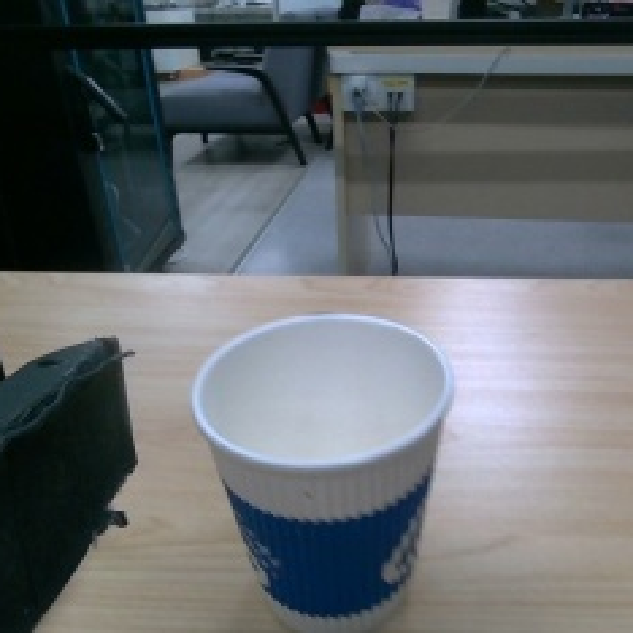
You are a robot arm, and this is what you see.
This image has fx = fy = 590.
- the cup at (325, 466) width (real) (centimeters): 6.6
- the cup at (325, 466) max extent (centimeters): 10.2
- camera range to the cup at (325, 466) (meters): 0.150
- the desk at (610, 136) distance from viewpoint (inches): 54.7
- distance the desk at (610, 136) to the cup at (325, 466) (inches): 57.2
